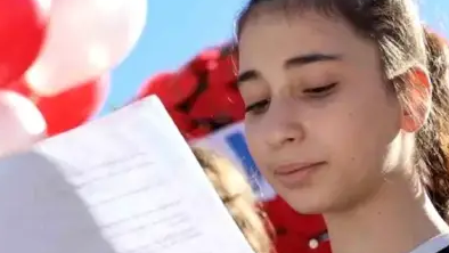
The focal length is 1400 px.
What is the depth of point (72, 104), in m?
4.871
